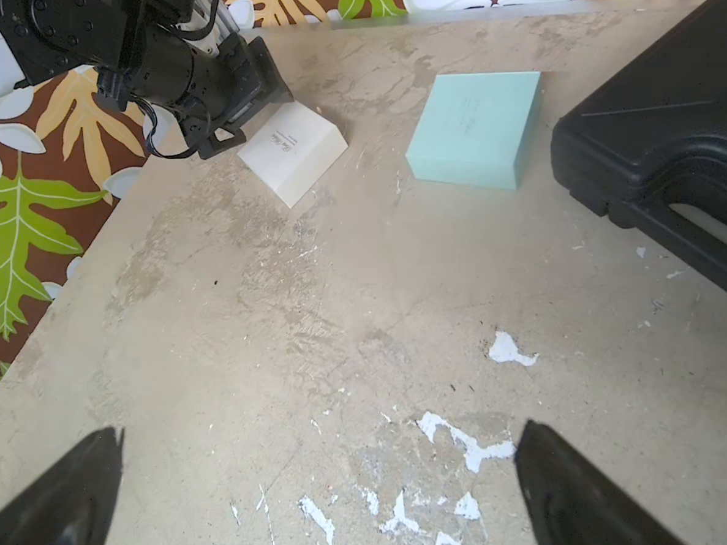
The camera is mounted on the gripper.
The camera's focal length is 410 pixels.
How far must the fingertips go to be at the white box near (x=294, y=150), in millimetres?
Roughly 372mm.

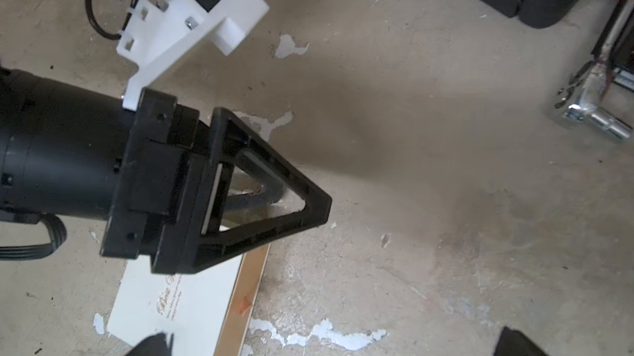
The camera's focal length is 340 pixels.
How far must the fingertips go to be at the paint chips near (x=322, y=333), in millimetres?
Roughly 148mm.

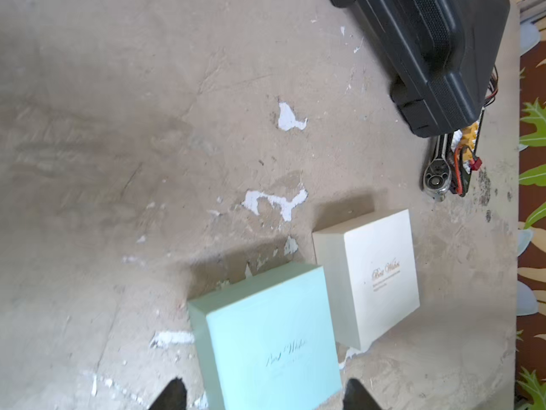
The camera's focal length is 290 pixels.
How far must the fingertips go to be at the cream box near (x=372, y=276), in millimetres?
Roughly 168mm.

